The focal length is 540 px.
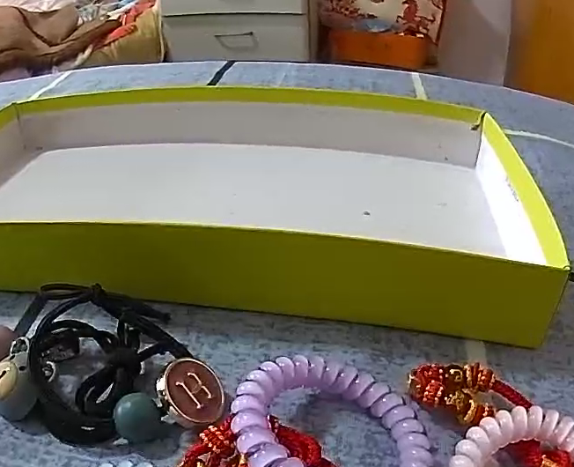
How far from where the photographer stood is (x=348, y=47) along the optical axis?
158.0cm

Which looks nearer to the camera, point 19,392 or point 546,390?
point 19,392

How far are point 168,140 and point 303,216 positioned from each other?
0.113 metres

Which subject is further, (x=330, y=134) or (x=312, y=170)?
(x=330, y=134)

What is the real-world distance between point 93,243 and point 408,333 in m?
0.107

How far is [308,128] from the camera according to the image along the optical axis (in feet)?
0.968

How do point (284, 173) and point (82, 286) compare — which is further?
point (284, 173)

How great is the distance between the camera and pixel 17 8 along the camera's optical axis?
116.7 centimetres

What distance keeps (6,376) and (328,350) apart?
97mm

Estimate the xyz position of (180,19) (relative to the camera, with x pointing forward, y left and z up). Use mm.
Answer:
(1367, 255, 588)

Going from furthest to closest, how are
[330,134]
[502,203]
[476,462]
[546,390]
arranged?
[330,134] > [502,203] > [546,390] > [476,462]

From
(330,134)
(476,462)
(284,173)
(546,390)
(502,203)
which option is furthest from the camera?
(330,134)

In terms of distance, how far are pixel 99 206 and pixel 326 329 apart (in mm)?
129

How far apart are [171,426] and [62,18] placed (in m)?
1.438

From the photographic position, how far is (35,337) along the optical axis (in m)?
0.145

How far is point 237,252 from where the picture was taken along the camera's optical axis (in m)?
0.165

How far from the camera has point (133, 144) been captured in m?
0.308

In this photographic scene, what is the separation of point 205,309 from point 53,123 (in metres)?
0.197

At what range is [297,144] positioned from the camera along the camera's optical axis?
29.8 cm

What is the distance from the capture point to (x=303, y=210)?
0.237 metres

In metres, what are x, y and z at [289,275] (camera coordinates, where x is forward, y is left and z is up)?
(0.168, -0.001, -0.013)

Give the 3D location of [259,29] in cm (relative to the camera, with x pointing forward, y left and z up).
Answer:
(136.3, 5.4, 54.3)

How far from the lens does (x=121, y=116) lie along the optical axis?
0.304 metres
